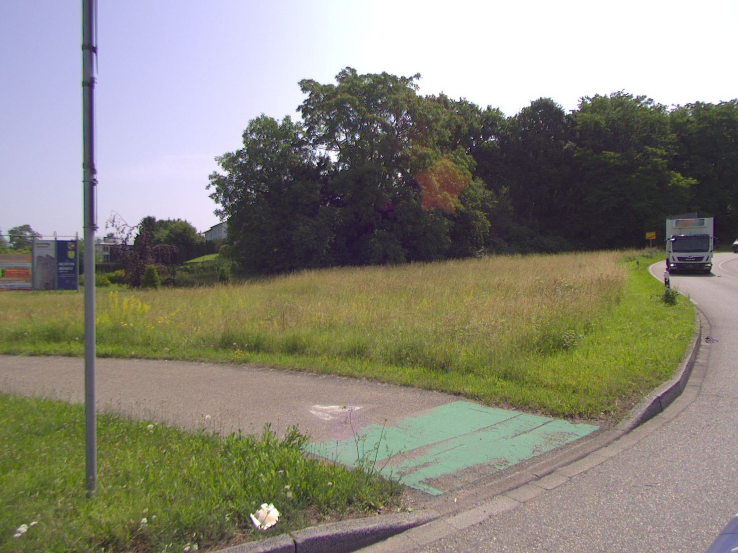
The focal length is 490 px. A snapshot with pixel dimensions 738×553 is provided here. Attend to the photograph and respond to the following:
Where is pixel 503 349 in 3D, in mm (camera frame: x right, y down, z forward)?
(1943, 1014, 7151)

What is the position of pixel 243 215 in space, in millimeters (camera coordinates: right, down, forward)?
(-13240, -6187, 51329)

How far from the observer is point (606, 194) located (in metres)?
67.2

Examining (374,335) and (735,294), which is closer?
(374,335)

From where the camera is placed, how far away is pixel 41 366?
817 cm

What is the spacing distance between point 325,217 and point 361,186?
4.43 meters

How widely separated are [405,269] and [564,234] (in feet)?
143

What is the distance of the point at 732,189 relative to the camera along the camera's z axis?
70391 millimetres

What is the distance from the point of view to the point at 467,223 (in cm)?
5752

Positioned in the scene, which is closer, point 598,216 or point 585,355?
point 585,355

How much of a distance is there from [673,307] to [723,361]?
6050 mm

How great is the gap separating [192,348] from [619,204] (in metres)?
71.9

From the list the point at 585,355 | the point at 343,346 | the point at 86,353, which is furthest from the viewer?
the point at 86,353

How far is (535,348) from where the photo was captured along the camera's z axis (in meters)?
7.30

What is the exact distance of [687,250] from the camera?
3164cm

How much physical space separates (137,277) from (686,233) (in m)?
39.4

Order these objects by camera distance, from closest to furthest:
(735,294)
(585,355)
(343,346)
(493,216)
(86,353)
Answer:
(585,355) → (343,346) → (86,353) → (735,294) → (493,216)

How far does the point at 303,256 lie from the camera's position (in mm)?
45021

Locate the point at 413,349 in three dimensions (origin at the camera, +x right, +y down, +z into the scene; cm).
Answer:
(70, 111, 775)

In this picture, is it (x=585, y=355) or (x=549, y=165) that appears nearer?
(x=585, y=355)

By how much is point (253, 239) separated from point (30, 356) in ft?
126

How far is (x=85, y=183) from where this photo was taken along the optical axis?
322cm

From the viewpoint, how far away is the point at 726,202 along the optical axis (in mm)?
73076
